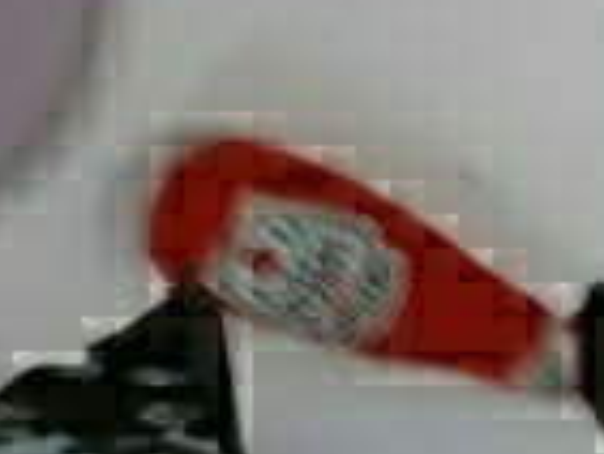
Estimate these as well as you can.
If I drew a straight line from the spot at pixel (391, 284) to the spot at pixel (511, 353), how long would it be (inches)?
2.3 inches
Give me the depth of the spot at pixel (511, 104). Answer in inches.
22.5 inches
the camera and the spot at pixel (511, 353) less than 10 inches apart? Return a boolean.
false
